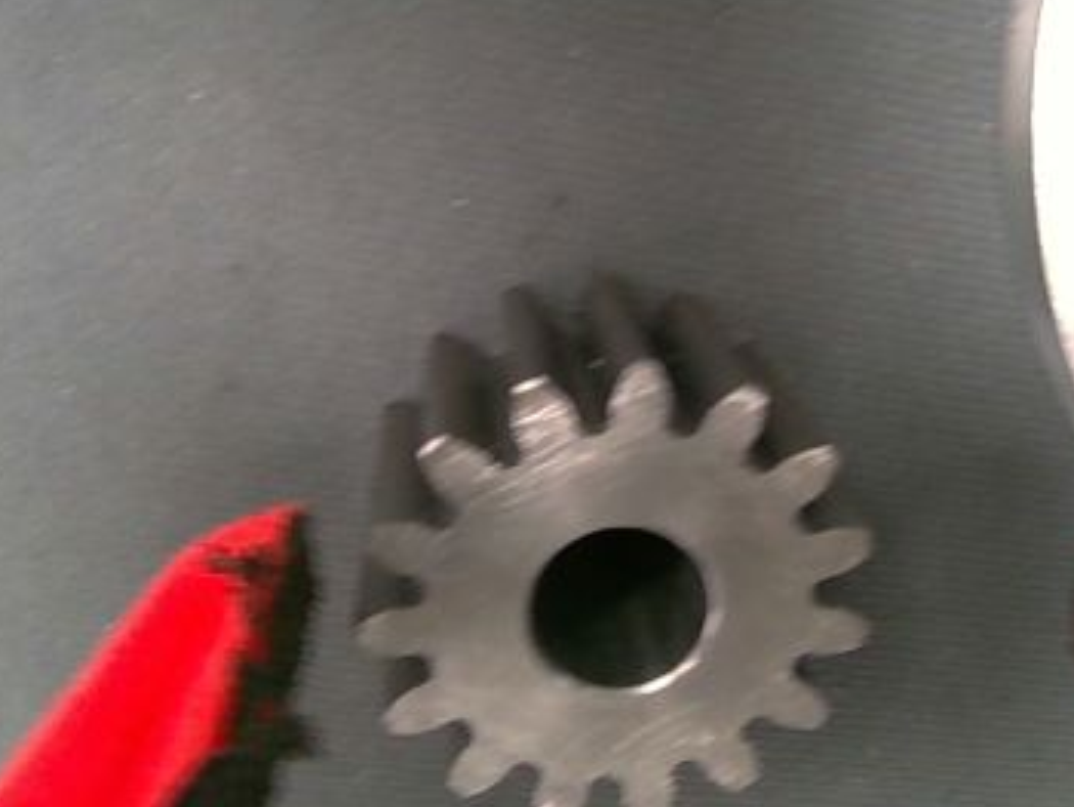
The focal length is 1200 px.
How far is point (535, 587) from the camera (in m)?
0.104
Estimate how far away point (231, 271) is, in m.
0.111
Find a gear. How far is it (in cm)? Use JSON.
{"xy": [618, 578], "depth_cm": 10.9}
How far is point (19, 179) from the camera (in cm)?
10.7
